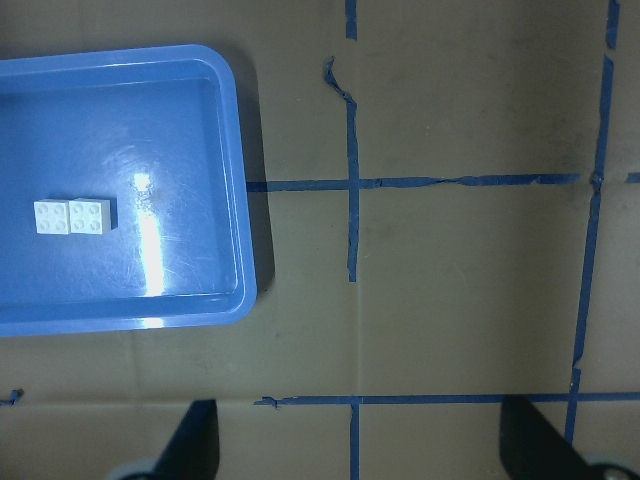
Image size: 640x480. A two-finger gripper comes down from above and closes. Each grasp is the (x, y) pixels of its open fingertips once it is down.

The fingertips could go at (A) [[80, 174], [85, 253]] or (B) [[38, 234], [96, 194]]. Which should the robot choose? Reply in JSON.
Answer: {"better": "A", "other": "finger_hits_object"}

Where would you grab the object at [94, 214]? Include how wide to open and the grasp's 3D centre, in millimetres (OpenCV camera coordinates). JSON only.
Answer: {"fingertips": [[73, 187], [80, 240]], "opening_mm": 55, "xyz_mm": [-252, -23, 467]}

